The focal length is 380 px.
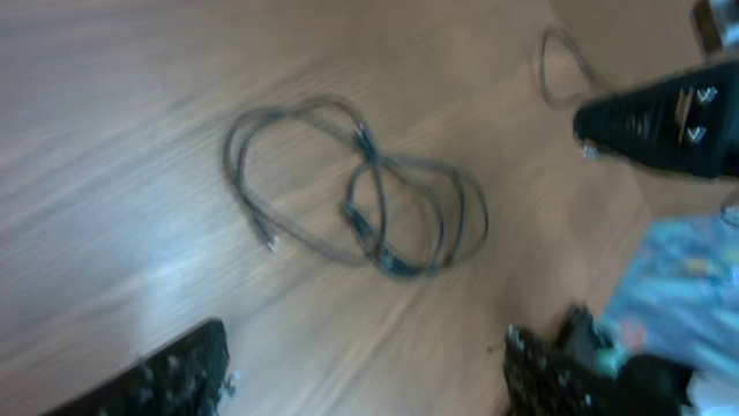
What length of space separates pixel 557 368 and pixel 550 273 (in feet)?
1.845

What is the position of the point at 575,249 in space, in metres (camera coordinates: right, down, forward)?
(0.344, 0.068, 0.626)

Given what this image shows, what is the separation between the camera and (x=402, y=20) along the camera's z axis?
0.513 m

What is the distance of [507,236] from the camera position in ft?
1.766

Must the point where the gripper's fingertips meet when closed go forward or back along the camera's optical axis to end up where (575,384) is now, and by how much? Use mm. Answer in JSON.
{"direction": "back", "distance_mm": 30}

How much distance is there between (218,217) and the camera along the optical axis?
0.331 metres

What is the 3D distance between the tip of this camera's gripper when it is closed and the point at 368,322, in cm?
30.6

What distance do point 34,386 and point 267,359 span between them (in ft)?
0.511

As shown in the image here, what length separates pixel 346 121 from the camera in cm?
42.8

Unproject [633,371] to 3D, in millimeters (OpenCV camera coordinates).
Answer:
(280, 173, 395)

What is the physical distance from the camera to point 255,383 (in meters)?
0.319

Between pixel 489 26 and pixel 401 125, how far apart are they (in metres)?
0.300

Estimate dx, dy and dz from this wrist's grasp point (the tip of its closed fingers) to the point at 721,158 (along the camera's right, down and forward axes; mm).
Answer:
(192, -61, 107)

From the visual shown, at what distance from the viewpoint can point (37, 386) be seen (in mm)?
247

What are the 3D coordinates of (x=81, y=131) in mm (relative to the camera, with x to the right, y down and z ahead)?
(-226, -60, 290)

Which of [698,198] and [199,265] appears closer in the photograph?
[199,265]

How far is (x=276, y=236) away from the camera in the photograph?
0.356 metres

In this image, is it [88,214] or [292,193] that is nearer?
[88,214]

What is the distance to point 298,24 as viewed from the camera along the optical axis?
0.419m

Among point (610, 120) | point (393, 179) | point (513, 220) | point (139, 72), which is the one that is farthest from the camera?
point (513, 220)

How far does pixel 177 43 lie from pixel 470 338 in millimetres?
449

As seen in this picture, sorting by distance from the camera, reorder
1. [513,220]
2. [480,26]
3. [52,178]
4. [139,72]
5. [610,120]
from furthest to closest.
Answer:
[480,26] > [513,220] > [139,72] > [52,178] > [610,120]

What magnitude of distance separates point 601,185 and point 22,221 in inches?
32.73

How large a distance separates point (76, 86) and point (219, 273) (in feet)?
0.611

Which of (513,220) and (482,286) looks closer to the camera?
(482,286)

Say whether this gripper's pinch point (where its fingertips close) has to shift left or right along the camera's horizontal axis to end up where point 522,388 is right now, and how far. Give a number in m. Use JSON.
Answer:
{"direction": "right", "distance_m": 0.036}

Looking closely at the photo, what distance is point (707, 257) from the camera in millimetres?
813
